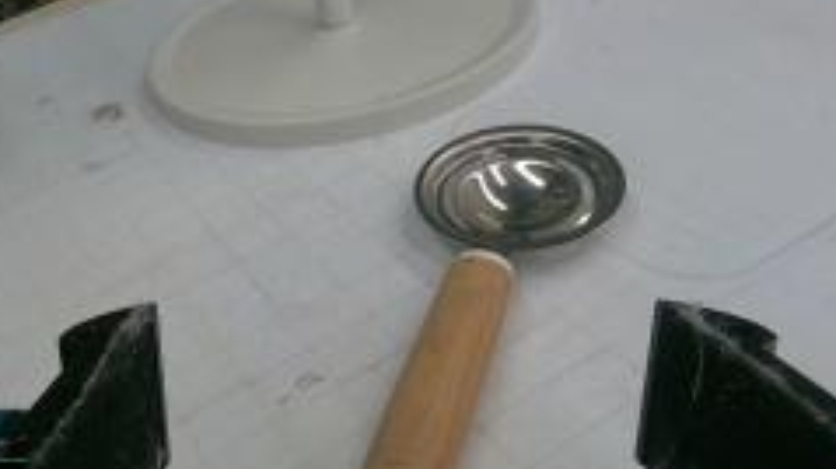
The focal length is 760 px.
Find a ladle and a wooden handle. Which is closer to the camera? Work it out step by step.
Ladle: at (519, 190), depth ≈ 26.7 cm
Wooden handle: at (431, 407), depth ≈ 19.8 cm
Compare the depths: 19.8 < 26.7
Closer: wooden handle
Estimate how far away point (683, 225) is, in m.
0.254
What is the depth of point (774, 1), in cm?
35.3
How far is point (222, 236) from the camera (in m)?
0.301
